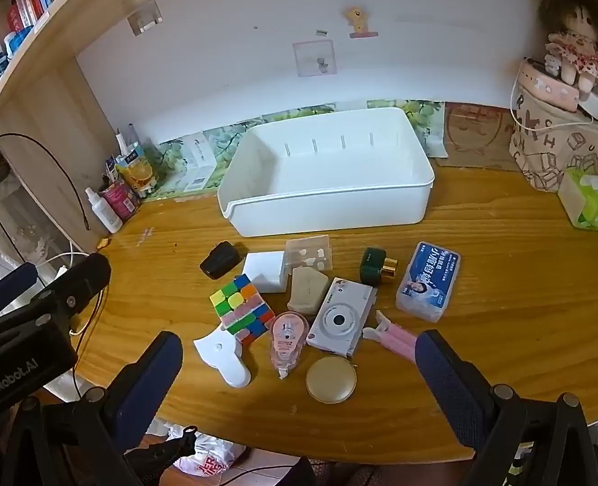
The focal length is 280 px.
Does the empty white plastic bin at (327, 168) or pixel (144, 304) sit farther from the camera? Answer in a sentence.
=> Checking the empty white plastic bin at (327, 168) against pixel (144, 304), the farther from the camera turns out to be the empty white plastic bin at (327, 168).
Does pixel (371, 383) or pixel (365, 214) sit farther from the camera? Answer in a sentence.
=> Checking pixel (371, 383) against pixel (365, 214), the farther from the camera turns out to be pixel (365, 214).
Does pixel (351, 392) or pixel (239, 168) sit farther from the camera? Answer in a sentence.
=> Checking pixel (351, 392) against pixel (239, 168), the farther from the camera turns out to be pixel (239, 168).
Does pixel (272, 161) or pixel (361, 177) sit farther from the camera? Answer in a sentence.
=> Checking pixel (272, 161) against pixel (361, 177), the farther from the camera turns out to be pixel (272, 161).
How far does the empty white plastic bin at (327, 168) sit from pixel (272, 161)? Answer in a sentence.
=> The real-world distance between pixel (272, 161) and the empty white plastic bin at (327, 168) is approximately 130 millimeters.
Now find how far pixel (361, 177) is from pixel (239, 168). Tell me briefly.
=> Pixel (239, 168) and pixel (361, 177) are 219 millimeters apart.
